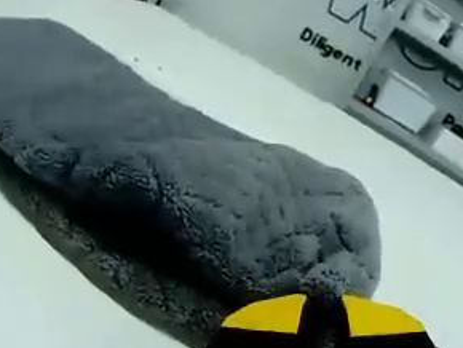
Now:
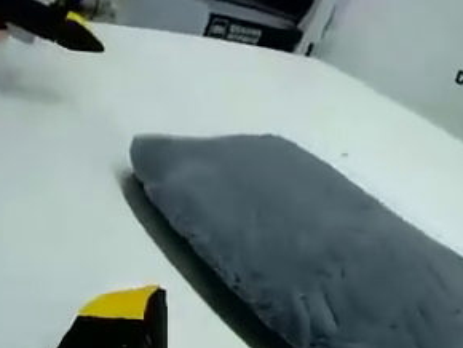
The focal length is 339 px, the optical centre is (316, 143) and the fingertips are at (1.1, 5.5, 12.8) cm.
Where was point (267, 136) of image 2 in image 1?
[44, 19]
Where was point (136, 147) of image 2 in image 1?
out of view
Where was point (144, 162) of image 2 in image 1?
out of view
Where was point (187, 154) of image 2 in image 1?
out of view
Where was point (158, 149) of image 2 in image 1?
out of view
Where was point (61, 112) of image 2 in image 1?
out of view
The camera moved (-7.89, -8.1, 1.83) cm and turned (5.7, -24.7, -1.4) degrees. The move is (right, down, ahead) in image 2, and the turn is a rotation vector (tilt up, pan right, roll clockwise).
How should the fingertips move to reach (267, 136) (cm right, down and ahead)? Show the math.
Match in image 1: (44, 19)
Lens distortion: too large to triangulate
Estimated depth: about 29.7 cm
Right of the camera = (x - centre x) * depth / focal length = (267 - 316) * 29.7 / 339 = -4.3 cm
Down from the camera = (y - centre y) * depth / focal length = (136 - 143) * 29.7 / 339 = -0.6 cm
Offset = (right, down, depth) - fingertips = (-4.3, -0.6, 29.7) - (1.1, 5.5, 12.8) = (-5.4, -6.1, 16.9) cm
Would closing now pinch that exact spot? no
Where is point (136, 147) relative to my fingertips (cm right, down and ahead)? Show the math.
Match in image 1: out of view, so can't triangulate
Estimated depth: about 20.6 cm
Right of the camera: about -12.1 cm
Down from the camera: about 0.3 cm
Offset = (right, down, depth) - fingertips = (-12.1, 0.3, 20.6) - (1.1, 5.5, 12.8) = (-13.2, -5.2, 7.8) cm
Would closing now pinch that exact spot? no
